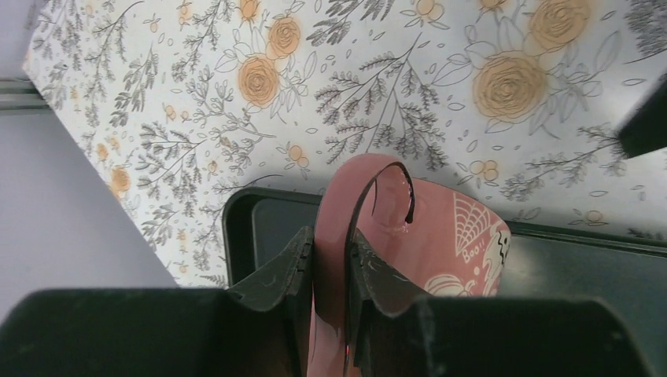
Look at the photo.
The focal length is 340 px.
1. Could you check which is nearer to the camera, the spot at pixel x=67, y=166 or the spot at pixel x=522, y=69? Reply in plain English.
Going with the spot at pixel x=522, y=69.
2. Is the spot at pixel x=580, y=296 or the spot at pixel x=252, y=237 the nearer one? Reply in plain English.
It's the spot at pixel x=580, y=296.
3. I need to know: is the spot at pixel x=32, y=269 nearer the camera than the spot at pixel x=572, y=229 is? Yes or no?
No
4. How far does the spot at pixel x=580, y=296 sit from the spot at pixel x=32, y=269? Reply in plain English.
~0.491 m
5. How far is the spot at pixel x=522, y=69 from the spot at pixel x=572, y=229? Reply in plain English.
Estimated: 0.100 m.
